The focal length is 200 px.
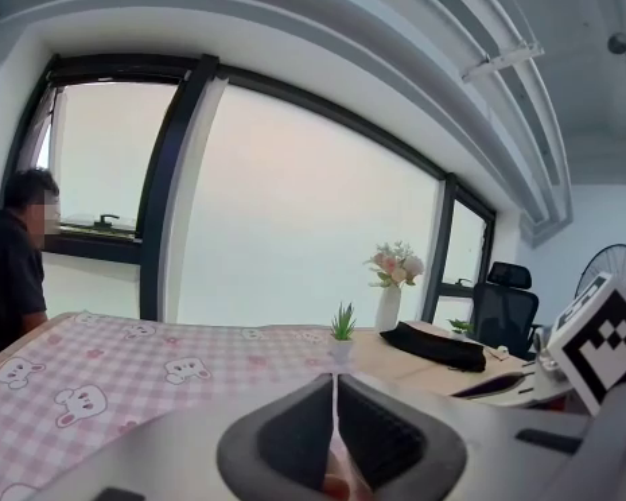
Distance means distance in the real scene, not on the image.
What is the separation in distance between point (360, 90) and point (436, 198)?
0.973 meters

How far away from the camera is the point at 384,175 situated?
1.200 metres

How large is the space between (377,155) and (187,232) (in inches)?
44.00

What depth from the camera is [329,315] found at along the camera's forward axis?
3.633 feet

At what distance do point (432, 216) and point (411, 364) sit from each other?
1.276 m

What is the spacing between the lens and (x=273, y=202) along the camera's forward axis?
97.5 cm

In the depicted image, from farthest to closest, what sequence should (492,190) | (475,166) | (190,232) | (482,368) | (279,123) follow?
(492,190) → (475,166) → (279,123) → (190,232) → (482,368)

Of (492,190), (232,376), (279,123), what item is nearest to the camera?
(232,376)

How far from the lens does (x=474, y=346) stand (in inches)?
21.26

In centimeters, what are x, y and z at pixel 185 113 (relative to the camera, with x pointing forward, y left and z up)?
(70.6, 53.0, 56.8)

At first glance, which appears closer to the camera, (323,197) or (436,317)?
(323,197)

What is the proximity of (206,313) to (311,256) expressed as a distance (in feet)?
1.916

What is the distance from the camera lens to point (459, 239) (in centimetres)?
150.9

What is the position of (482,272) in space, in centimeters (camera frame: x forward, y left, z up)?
(168.5, -175.2, -19.1)

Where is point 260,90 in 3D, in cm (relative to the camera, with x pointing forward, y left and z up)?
(89.1, 27.3, 79.8)

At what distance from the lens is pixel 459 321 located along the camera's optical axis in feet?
2.091

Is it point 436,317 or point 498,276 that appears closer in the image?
point 498,276

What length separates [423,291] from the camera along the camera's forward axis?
53.61 inches

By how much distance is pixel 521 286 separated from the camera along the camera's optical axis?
103.1 centimetres

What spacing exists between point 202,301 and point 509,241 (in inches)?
101.27

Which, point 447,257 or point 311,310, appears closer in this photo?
point 311,310

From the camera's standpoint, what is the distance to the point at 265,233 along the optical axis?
968 mm

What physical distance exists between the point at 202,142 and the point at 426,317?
1.725 metres
